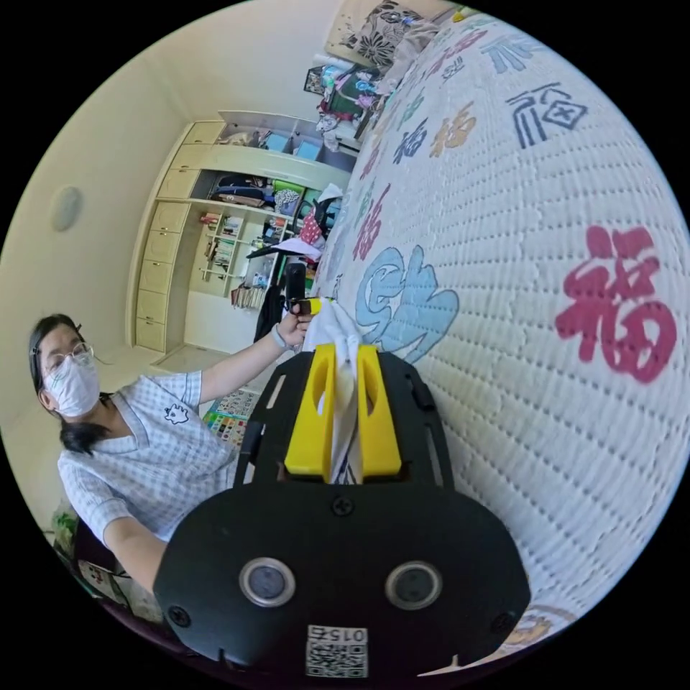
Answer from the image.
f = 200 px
Q1. Next: pixel (223, 422) or pixel (376, 425), which is closer to the camera?
A1. pixel (376, 425)

Q2. Between pixel (405, 447) and pixel (302, 191), which is at greater depth?
A2. pixel (302, 191)

Q3. How far does pixel (455, 312) lie from the point of view of this shot in cm?
A3. about 8.7 cm

Q4. Please give distance of pixel (223, 422) from pixel (298, 244). (in cm)
A4. about 156.3 cm

Q5. I need to know if pixel (310, 172) is closer than 300 cm to the camera. Return a boolean.
A5. true

Q6. Find the distance between pixel (298, 244) and the camera. (in cm)
A6. about 116.9 cm

Q7. dist pixel (405, 447) to pixel (376, 425) in cm?
A7. about 1.4 cm

